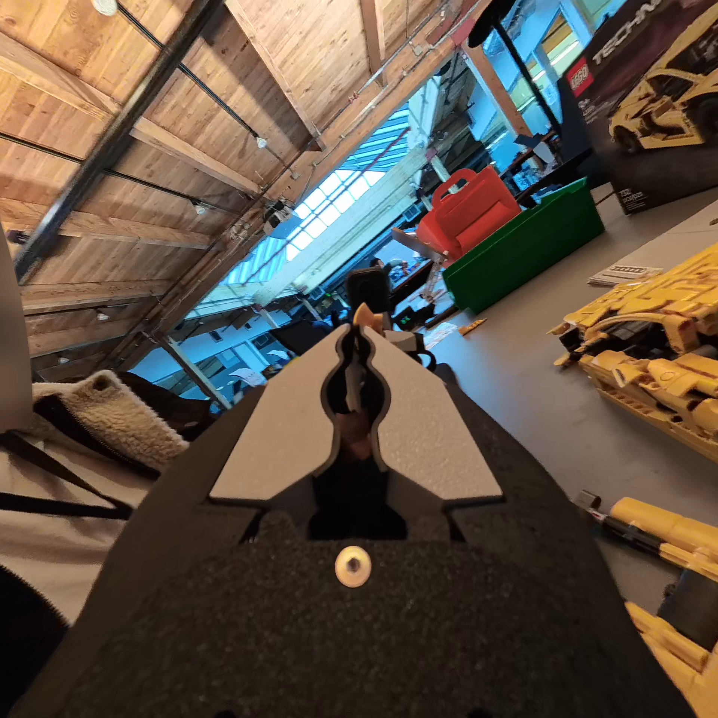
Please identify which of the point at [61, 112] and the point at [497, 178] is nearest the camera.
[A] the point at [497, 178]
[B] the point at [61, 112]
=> A
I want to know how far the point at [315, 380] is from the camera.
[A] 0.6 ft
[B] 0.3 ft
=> B
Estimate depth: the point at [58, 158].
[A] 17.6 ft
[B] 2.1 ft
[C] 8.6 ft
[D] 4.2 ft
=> C
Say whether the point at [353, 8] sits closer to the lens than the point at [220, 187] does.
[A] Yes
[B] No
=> A
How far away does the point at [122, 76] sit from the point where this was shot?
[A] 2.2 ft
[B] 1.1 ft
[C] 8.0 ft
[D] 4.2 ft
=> C
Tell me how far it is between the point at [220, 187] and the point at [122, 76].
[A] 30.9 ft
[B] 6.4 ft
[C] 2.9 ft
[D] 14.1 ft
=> B
